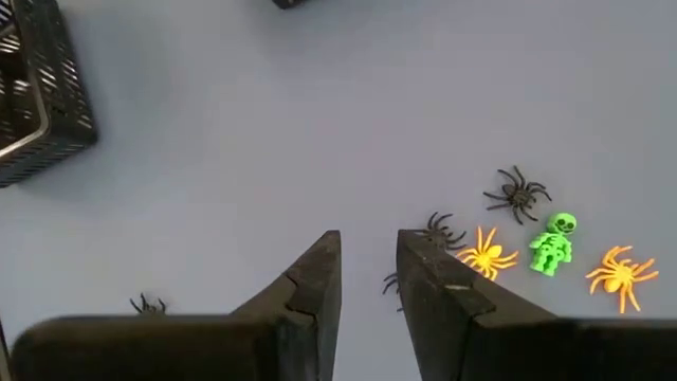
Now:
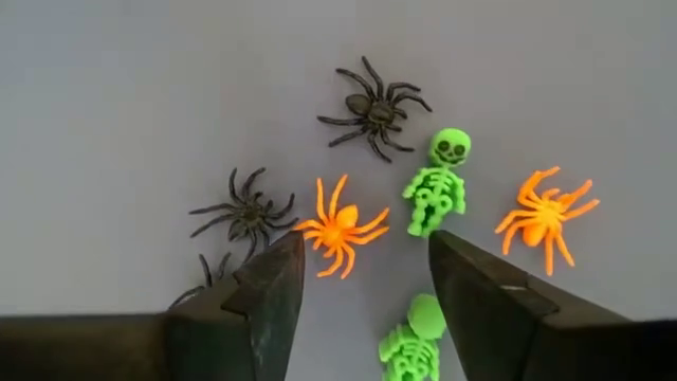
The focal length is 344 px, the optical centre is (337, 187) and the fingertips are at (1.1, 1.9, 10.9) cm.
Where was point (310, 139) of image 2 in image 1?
[477, 203]
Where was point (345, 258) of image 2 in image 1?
[490, 275]
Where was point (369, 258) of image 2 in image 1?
[505, 277]
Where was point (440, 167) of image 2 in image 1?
[557, 233]
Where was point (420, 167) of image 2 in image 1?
[541, 231]
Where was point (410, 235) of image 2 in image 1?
[532, 269]
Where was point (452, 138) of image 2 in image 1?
[567, 218]
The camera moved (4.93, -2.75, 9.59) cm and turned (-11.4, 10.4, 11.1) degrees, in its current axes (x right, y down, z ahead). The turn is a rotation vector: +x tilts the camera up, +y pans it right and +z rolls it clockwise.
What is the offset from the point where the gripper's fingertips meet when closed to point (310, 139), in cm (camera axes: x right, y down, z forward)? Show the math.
Same point in image 1: (477, 203)
Lens distortion: small
With the camera's turn undone = (477, 203) rotated by (11.4, -10.4, -11.1) degrees = (404, 115)
Disparity in x = 404 - 310 = 94 px
Pixels from centre = 404 - 337 = 67 px
Depth = (focal length * move right - pixels from centre * move ahead) / disparity = (344 * 4.93 - 67 * 9.59) / 94 = (1695.92 - 642.53) / 94 = 1053.39 / 94 = 11.2 cm
Right of the camera = (x - centre x) * depth / focal length = (310 - 337) * 11.2 / 344 = -0.9 cm
Down from the camera = (y - centre y) * depth / focal length = (139 - 187) * 11.2 / 344 = -1.6 cm
Offset = (right, down, depth) - fingertips = (-0.9, -1.6, 11.2) - (1.1, 1.9, 10.9) = (-2.0, -3.5, 0.3) cm
Between the fingers? no
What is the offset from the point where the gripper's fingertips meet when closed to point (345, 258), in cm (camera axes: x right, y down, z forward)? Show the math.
Same point in image 1: (490, 275)
Lens distortion: small
With the camera's turn undone = (490, 275) rotated by (11.4, -10.4, -11.1) degrees = (424, 179)
Disparity in x = 424 - 345 = 79 px
Pixels from centre = 424 - 337 = 87 px
Depth = (focal length * move right - pixels from centre * move ahead) / disparity = (344 * 4.93 - 87 * 9.59) / 79 = (1695.92 - 834.33) / 79 = 861.59 / 79 = 10.9 cm
Right of the camera = (x - centre x) * depth / focal length = (345 - 337) * 10.9 / 344 = 0.3 cm
Down from the camera = (y - centre y) * depth / focal length = (258 - 187) * 10.9 / 344 = 2.2 cm
Offset = (right, down, depth) - fingertips = (0.3, 2.2, 10.9) - (1.1, 1.9, 10.9) = (-0.8, 0.3, 0.0) cm
Between the fingers? yes
